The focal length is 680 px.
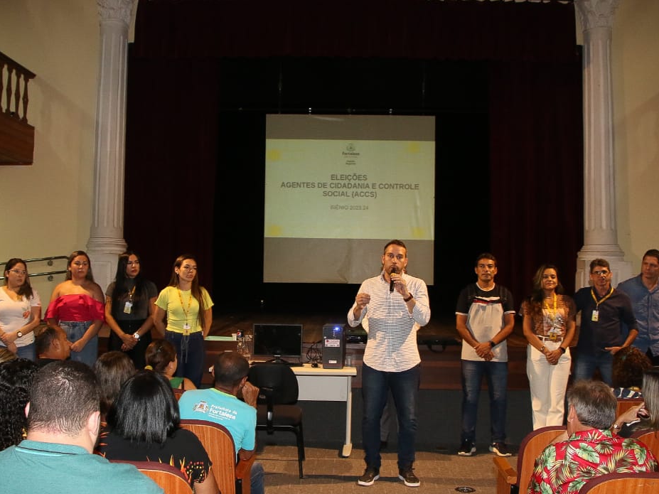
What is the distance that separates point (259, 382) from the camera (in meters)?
4.19

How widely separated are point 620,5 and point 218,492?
7.61m

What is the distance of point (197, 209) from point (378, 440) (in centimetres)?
486

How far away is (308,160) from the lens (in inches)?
319

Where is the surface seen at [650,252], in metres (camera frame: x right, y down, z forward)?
(2.46, 0.05, 5.28)

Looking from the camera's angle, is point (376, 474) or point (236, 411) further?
point (376, 474)

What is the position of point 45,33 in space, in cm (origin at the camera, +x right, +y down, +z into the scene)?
(-338, -255, 802)

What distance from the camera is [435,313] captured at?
942 centimetres

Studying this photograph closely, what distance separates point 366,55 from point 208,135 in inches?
83.5

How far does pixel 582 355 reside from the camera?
4.94 metres

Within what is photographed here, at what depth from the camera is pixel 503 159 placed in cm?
815

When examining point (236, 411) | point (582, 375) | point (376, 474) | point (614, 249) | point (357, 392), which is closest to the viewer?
point (236, 411)

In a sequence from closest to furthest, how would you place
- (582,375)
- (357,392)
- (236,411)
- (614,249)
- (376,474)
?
1. (236,411)
2. (376,474)
3. (582,375)
4. (357,392)
5. (614,249)

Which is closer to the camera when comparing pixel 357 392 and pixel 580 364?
pixel 580 364

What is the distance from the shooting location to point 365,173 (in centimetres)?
807

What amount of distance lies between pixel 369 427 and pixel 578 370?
5.90 ft

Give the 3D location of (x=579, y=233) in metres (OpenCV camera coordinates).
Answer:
(2.94, -0.16, 8.09)

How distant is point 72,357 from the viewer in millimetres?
4828

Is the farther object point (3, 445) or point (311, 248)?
point (311, 248)

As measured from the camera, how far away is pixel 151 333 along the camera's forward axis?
6154mm

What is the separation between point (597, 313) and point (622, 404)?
5.75 feet

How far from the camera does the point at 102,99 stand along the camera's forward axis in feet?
25.8

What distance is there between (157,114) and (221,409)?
6.11 meters
